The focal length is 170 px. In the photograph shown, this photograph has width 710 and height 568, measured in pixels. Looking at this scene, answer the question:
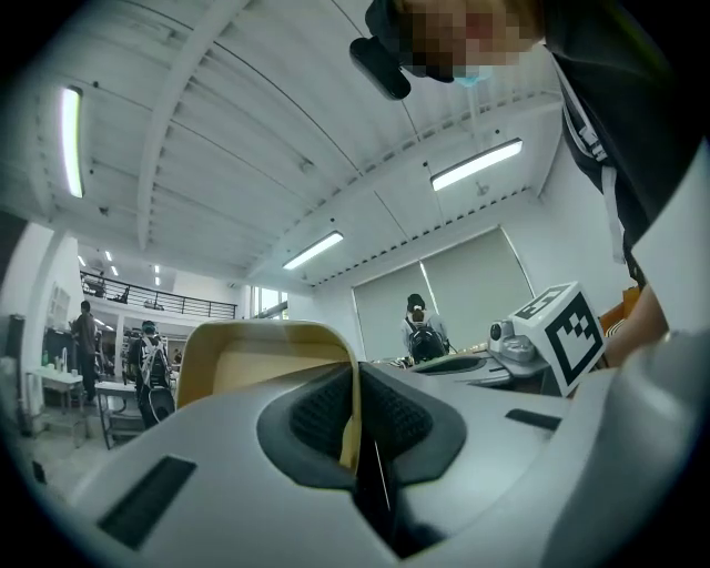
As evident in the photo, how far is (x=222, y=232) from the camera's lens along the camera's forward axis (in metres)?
2.072

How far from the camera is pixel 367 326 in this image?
12.780ft

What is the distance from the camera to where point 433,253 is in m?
3.390

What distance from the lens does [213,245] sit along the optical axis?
88.97 inches

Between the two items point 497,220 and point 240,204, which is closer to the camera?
point 240,204

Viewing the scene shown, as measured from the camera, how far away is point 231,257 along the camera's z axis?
2.676 metres

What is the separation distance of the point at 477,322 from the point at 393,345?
5.975ft

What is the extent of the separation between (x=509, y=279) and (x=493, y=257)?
1.763 feet

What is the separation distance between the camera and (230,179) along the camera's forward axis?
55.54 inches

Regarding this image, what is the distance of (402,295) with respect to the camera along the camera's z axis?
3.645 metres

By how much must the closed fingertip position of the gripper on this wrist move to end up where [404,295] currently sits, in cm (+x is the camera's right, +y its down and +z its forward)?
(107.8, 23.0, 351.5)

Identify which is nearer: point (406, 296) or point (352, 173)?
point (352, 173)

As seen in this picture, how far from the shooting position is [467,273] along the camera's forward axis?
3058 millimetres

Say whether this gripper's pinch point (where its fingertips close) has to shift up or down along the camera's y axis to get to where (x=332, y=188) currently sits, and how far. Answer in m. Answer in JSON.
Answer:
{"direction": "up", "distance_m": 1.225}

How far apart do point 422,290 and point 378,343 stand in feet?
5.048

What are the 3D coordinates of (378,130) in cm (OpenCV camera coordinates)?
(23.4, -151.9, 132.3)

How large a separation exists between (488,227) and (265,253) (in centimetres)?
430.2

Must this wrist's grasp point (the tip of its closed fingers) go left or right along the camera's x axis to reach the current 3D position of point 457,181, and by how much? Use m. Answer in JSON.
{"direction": "right", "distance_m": 1.521}

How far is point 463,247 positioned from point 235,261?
4.574m

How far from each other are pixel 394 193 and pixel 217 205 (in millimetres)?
2343

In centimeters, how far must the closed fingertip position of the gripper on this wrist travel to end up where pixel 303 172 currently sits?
204.4

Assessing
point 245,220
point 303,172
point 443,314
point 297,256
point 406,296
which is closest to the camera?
point 303,172

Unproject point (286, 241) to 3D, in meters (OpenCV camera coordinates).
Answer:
(-1.076, -0.655, 2.495)

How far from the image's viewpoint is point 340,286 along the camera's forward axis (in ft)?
14.167

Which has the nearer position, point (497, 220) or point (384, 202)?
point (384, 202)

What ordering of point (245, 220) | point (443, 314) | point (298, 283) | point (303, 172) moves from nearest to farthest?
point (303, 172), point (245, 220), point (443, 314), point (298, 283)

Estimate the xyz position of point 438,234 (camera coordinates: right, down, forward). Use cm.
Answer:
(174.3, -101.0, 323.0)
